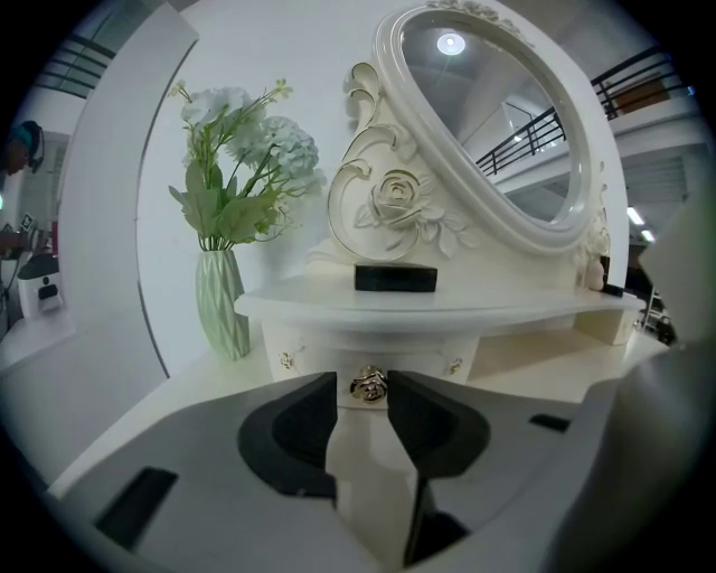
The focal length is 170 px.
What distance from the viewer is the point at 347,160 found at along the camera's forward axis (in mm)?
182

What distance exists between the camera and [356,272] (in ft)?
0.403

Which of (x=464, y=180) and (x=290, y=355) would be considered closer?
(x=290, y=355)

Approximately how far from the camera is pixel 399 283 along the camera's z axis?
12.0 cm

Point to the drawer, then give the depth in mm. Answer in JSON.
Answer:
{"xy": [418, 362], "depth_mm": 101}

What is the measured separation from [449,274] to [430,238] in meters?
0.055

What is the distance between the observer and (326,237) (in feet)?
0.731

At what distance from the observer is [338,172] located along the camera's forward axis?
0.183m

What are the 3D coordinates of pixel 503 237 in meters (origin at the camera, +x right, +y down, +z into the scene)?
(0.203, -0.070, 0.191)

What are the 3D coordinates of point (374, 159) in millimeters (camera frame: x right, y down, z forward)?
(18, -164, 185)

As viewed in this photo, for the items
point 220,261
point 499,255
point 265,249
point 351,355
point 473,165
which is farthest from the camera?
point 265,249

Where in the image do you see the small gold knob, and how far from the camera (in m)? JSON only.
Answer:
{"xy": [368, 384], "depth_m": 0.094}

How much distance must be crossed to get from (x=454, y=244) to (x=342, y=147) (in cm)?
19.9

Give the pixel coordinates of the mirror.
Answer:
(491, 123)

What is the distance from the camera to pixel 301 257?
0.242 m

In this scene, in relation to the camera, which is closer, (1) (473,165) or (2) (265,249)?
(1) (473,165)

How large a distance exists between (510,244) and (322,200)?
27.3cm

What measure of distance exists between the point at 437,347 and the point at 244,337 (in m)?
0.193

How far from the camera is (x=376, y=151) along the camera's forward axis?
182mm

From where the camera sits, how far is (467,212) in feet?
0.627
